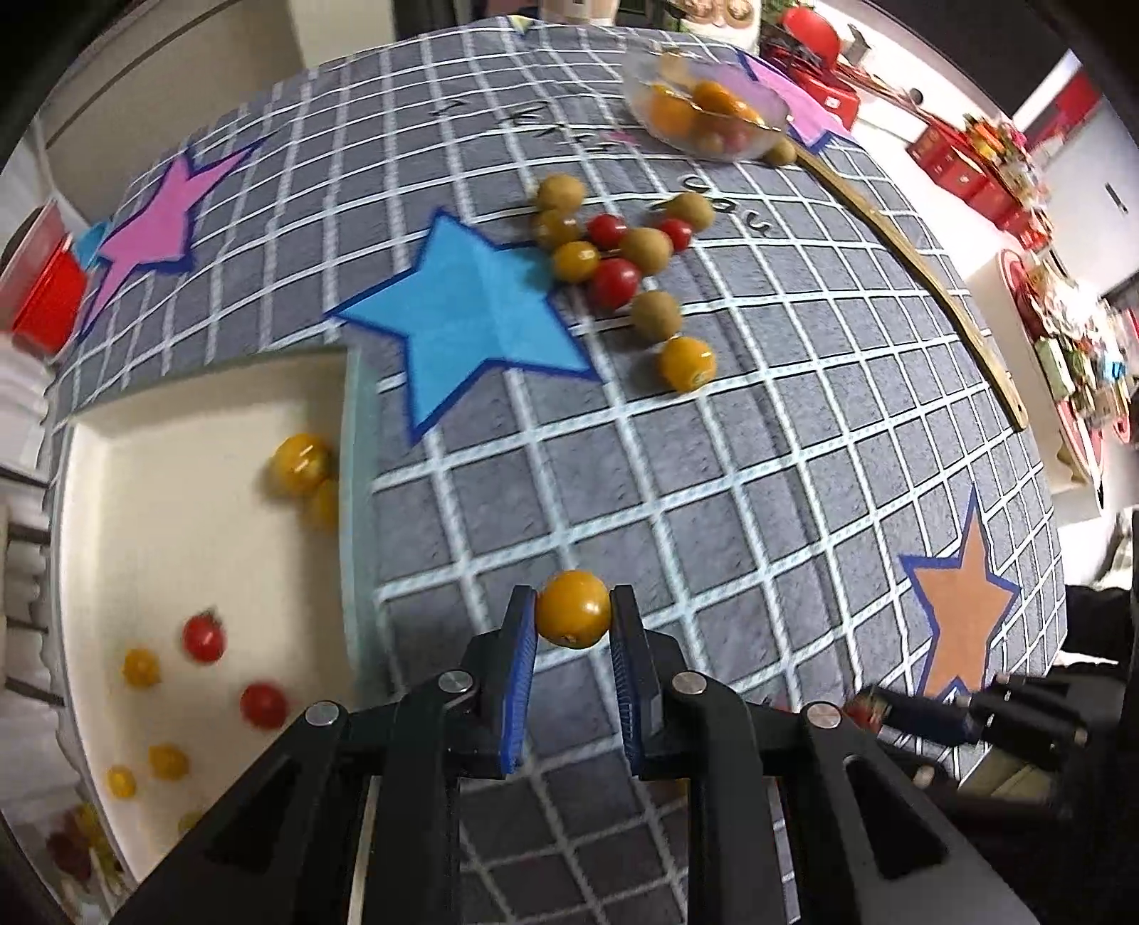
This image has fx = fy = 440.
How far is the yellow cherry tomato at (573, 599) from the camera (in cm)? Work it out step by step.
Actual span ~ 2.1 cm
Endpoints: (573, 570), (573, 647)
Span in the image = 647 - 570 = 77 px
Depth = focal length * actual span / span in the image = 440 * 2.1 / 77 = 12.0 cm
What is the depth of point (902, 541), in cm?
19.0
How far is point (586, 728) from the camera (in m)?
0.156
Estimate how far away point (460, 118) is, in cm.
22.5
